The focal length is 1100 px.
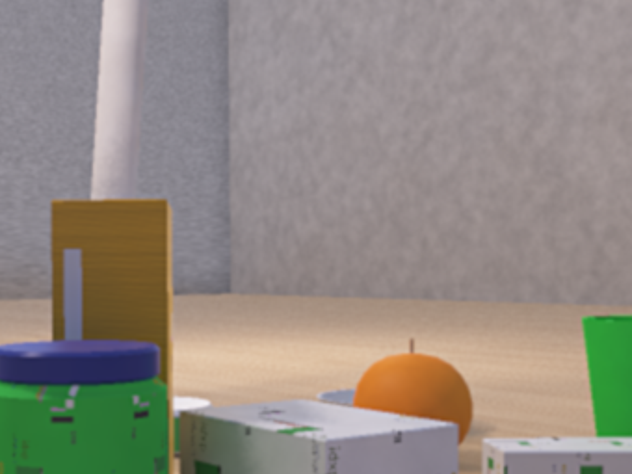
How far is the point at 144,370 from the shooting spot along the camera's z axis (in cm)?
48.9

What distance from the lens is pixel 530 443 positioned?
2.089 feet

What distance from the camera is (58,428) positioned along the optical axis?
1.521 ft

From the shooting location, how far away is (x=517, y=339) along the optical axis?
2020 millimetres

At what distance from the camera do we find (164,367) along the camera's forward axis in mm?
558
